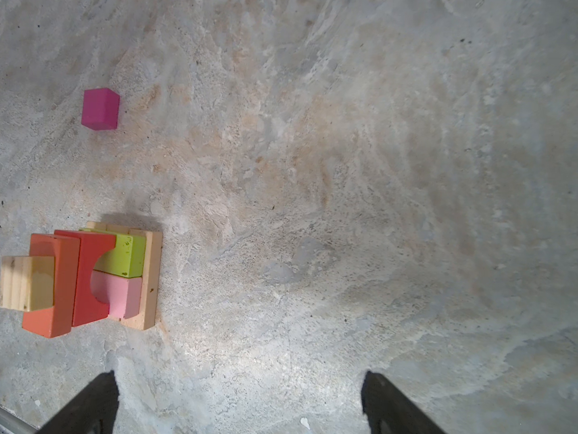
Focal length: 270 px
Prompt: Order the spot at pixel (414,352) and the spot at pixel (205,120) by distance to the camera: which is closest? Use a full sentence.
Response: Of the spot at pixel (205,120) and the spot at pixel (414,352), the one nearer the lens is the spot at pixel (414,352).

Prompt: I want to know how far the spot at pixel (329,66) is from the camera. Use a full sentence.
Response: From where the picture was taken, the spot at pixel (329,66) is about 20.0 cm away.

Prompt: Report the depth value at the spot at pixel (345,24). Use a full sentence.
Response: The range from the camera to the spot at pixel (345,24) is 20.1 cm.

Prompt: 10 cm — is the magenta cube at pixel (100,108) closer than that to the camera?
Response: Nope

